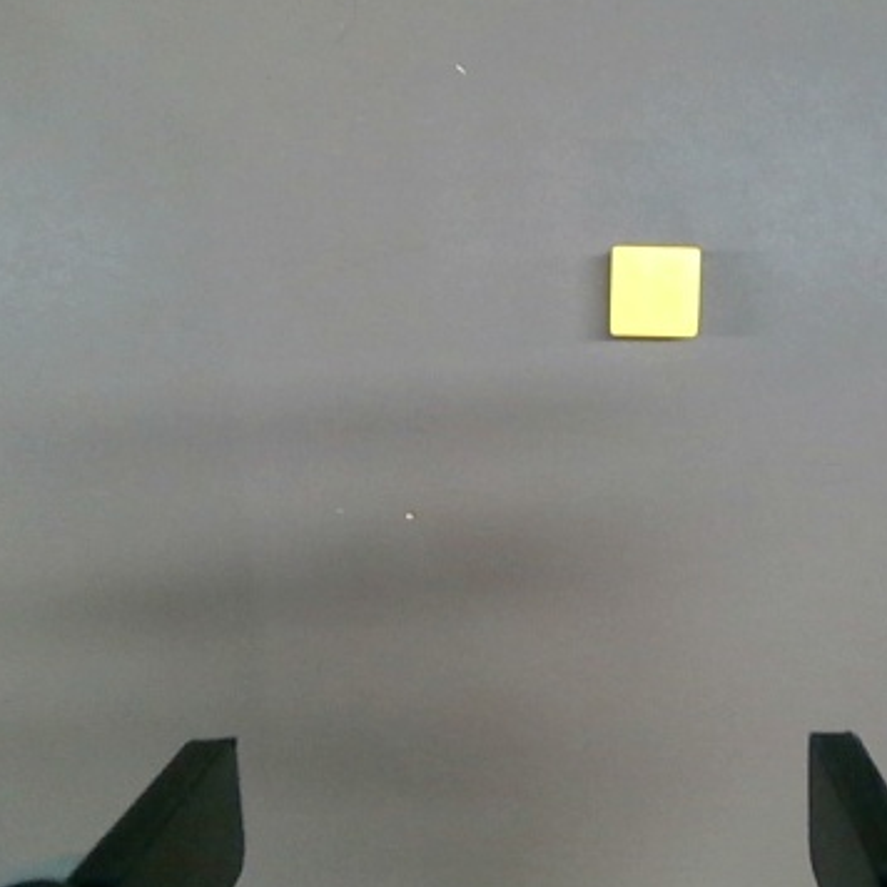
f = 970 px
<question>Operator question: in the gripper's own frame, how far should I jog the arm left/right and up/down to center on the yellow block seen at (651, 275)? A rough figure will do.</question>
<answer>Right by 5 centimeters, then up by 9 centimeters.</answer>
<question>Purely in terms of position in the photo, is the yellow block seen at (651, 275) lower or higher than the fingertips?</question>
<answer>Higher.</answer>
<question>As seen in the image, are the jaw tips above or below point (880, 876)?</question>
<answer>Above.</answer>
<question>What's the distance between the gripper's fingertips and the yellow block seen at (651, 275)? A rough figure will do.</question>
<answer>About 40 centimeters.</answer>
